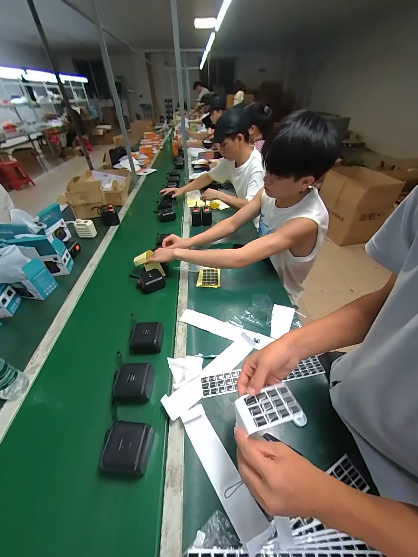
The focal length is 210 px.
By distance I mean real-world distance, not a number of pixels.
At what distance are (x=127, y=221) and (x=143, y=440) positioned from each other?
4.155 feet

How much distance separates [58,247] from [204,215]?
0.746 metres

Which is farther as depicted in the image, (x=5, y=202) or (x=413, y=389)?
(x=5, y=202)

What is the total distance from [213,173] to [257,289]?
3.235 ft

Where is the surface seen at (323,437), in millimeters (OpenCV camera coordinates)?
(267, 371, 480)

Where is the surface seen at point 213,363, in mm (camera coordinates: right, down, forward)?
(13, 255, 615)

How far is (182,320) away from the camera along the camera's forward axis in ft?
2.412

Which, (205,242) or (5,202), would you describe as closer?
(205,242)

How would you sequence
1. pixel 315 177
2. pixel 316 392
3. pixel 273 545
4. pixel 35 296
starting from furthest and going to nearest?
pixel 35 296 > pixel 315 177 > pixel 316 392 > pixel 273 545

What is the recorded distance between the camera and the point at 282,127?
23.46 inches

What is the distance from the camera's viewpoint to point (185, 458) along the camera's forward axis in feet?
1.543

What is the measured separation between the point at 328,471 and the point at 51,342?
829 mm

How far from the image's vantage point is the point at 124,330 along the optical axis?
0.830 m

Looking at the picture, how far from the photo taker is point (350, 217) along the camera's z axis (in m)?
2.169

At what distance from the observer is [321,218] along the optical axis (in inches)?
28.61

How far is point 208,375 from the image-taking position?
0.596 meters

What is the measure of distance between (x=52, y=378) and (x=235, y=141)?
1388mm

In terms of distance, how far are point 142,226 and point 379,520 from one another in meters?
1.514

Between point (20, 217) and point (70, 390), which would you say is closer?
point (70, 390)

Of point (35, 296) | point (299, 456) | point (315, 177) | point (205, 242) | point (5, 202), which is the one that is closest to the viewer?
point (299, 456)

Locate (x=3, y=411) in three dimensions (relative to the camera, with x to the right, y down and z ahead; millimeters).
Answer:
(-533, 343, 534)

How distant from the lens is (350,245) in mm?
2219

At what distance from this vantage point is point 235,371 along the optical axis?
603mm
